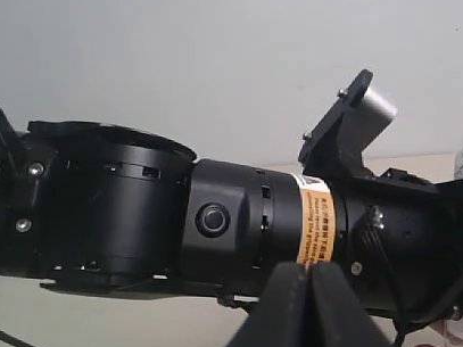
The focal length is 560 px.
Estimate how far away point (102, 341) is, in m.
0.60
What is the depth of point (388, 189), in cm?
25.0
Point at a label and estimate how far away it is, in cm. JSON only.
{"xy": [317, 200], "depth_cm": 23.9}
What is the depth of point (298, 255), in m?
0.23
